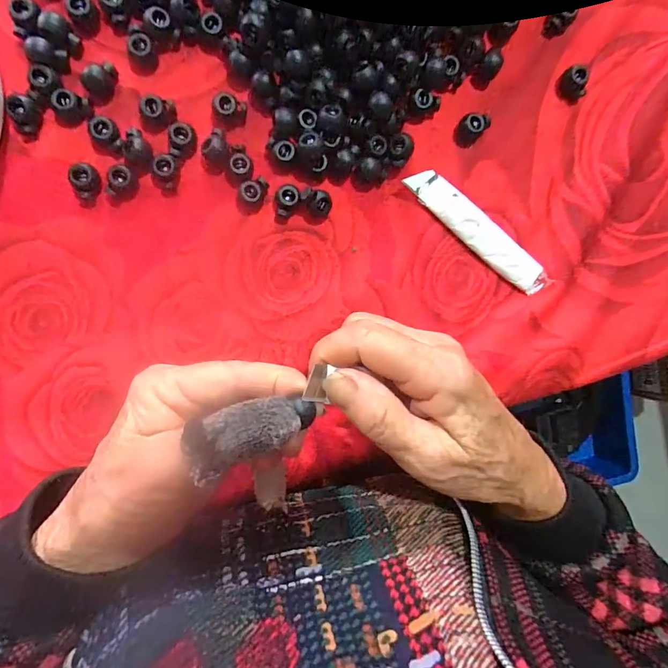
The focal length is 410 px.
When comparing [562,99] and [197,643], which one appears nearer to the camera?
[197,643]

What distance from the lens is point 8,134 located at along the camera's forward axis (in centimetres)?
22.5

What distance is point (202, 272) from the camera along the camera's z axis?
25.0cm

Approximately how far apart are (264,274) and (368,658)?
199 millimetres

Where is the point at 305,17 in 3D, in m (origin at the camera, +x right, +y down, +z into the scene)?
(-0.016, -0.173, 0.222)

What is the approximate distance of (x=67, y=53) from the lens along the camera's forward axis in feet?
0.732

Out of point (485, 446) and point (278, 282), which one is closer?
point (485, 446)

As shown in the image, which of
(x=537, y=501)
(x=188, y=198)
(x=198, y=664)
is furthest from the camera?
(x=188, y=198)

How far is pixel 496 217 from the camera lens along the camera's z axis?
0.873 feet

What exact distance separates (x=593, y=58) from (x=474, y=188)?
0.386 ft

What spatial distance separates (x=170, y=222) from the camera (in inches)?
9.64

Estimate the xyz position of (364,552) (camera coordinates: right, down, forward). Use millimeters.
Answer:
(15, 109, 202)

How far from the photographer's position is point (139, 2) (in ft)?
0.734

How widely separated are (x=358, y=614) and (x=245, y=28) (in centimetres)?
29.3

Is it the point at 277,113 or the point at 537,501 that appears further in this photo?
the point at 277,113

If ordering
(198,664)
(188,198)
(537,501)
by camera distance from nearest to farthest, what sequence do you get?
(198,664)
(537,501)
(188,198)

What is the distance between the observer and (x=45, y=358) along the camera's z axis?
23.9 centimetres

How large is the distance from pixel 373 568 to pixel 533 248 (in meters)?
0.216

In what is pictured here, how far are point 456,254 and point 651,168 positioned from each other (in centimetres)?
14.7

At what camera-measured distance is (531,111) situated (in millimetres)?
263

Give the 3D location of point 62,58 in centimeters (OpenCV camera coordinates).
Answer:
(-14.9, -15.2, 22.3)

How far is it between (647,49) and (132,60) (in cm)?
32.3

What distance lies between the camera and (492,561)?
8.01 inches
